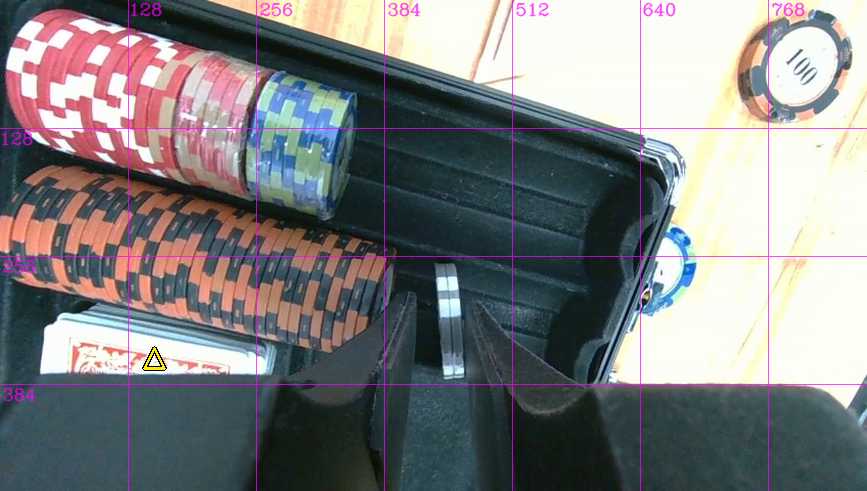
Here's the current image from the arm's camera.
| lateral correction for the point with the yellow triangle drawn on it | left |
